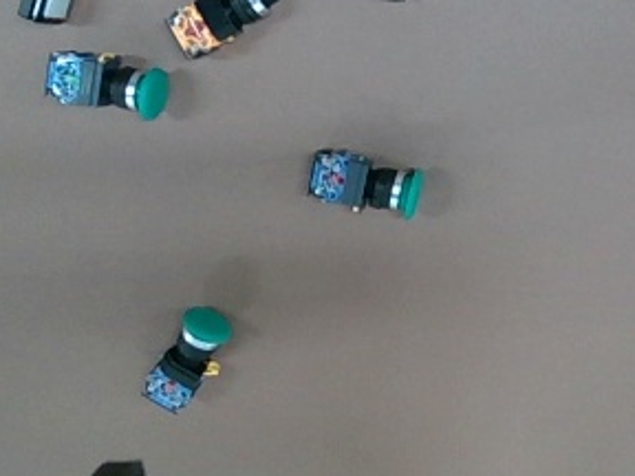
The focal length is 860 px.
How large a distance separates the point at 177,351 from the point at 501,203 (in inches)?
10.68

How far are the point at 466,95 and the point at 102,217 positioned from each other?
11.55 inches

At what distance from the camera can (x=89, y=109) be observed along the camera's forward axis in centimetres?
66.6

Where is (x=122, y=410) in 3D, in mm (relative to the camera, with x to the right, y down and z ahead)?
(-152, 136, 729)

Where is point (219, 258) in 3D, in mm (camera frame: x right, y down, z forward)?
(-73, 15, 680)

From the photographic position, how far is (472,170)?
0.626 meters

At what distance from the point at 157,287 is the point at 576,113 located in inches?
13.70

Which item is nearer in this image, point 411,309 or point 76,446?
point 411,309

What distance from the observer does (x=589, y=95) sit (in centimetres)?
59.5

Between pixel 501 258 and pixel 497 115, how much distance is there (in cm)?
11.0

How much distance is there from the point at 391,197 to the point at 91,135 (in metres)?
0.233

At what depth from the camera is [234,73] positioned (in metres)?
0.638

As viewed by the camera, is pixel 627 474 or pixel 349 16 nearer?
pixel 349 16

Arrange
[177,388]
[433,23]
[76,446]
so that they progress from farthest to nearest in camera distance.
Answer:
[76,446]
[177,388]
[433,23]

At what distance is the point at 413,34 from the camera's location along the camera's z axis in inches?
23.89

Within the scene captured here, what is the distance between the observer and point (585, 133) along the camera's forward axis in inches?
23.74

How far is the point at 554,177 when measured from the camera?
0.616m

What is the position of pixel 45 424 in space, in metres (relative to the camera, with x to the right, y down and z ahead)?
(-0.215, 0.148, 0.744)

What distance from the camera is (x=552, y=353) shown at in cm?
65.3

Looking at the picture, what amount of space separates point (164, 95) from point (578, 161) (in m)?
0.307

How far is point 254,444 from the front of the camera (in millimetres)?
718

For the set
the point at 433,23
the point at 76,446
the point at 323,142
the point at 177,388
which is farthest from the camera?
the point at 76,446

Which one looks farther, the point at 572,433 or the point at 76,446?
the point at 76,446
